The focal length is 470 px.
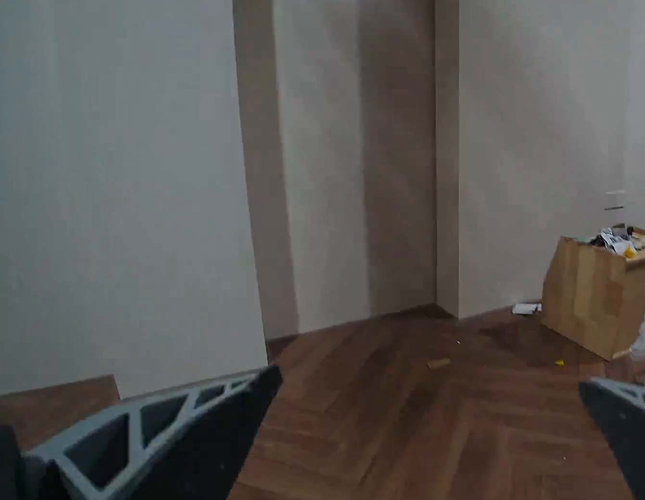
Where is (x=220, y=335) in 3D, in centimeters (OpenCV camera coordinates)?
(-34.5, 28.5, 163.4)

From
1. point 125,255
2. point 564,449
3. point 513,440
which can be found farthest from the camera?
point 125,255

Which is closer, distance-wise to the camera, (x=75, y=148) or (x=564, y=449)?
(x=564, y=449)

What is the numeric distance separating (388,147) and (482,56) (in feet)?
1.657

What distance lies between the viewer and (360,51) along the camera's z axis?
5.693 feet

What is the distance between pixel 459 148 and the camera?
173.6cm

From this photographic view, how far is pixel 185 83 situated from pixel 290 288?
0.824 meters

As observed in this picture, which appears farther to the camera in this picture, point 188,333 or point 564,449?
point 188,333

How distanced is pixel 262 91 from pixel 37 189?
0.786 metres

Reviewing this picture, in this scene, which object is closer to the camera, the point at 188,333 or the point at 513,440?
the point at 513,440

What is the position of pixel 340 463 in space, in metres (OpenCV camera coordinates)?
(0.033, 0.541, 1.178)

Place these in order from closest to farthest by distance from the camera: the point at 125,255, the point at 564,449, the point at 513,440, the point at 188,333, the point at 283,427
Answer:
the point at 564,449 → the point at 513,440 → the point at 283,427 → the point at 125,255 → the point at 188,333

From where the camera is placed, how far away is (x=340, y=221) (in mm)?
1875

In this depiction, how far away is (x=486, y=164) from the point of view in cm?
178.4

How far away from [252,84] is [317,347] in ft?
3.174

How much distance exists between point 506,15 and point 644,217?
1667mm

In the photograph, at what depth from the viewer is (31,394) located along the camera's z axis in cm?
164.0

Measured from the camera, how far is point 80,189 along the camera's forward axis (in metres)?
1.410

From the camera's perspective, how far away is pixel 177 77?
1412 millimetres

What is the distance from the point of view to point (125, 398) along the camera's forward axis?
1583mm

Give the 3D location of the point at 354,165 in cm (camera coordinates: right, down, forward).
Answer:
(10.9, -32.6, 183.4)

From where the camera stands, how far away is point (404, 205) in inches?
76.34

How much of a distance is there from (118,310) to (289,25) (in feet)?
3.595
